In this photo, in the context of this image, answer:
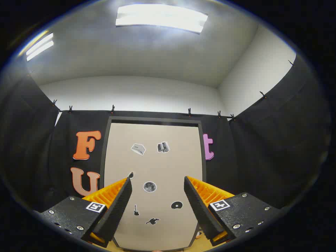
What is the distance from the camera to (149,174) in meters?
0.366

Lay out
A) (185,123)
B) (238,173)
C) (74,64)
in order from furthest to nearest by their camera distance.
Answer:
(74,64)
(238,173)
(185,123)

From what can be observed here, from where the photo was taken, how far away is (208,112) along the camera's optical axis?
62.04 inches

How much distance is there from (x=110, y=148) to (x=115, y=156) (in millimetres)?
36

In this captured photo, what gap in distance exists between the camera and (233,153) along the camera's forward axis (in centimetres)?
89.7

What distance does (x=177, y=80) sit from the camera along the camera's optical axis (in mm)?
1815

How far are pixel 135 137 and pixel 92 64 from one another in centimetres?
177.1

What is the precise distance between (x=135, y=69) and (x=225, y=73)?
149.1 cm

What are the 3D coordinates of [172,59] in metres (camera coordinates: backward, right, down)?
(-1.398, 0.081, -1.108)

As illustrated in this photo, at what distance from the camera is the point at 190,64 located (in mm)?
1502

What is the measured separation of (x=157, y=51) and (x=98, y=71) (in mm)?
1000

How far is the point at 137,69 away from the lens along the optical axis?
1.529m

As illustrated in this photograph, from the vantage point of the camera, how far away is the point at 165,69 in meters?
1.579

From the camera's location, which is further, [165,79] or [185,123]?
[165,79]

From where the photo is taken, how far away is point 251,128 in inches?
31.37

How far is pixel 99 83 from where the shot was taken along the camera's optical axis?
4.780 ft

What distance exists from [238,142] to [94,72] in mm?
2257

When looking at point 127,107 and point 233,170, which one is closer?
point 233,170

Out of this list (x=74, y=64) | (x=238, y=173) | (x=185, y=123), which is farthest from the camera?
(x=74, y=64)

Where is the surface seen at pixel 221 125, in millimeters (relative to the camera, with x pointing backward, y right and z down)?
(-1133, 575, -15)

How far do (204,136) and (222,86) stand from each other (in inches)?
53.45

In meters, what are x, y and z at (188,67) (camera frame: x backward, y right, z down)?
(-1.559, 0.337, -1.042)

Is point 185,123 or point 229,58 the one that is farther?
point 229,58
